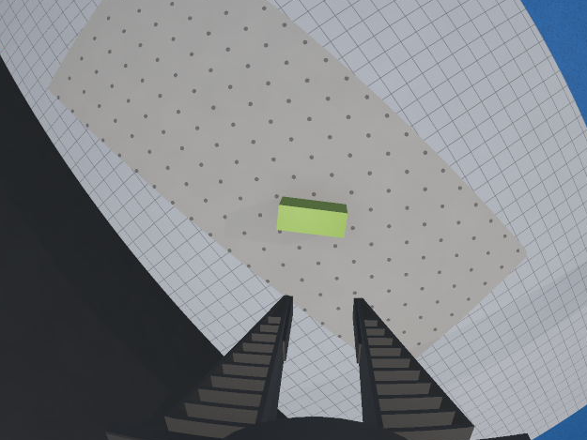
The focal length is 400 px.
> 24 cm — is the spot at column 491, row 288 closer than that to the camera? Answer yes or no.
No.
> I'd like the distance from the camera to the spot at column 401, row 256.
~51.0 cm.
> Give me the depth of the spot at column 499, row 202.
~47.7 cm.
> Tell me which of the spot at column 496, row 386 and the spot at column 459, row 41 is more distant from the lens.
The spot at column 496, row 386.
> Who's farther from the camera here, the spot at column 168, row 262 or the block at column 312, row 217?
The spot at column 168, row 262.
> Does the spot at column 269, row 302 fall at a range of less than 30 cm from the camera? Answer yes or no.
No.
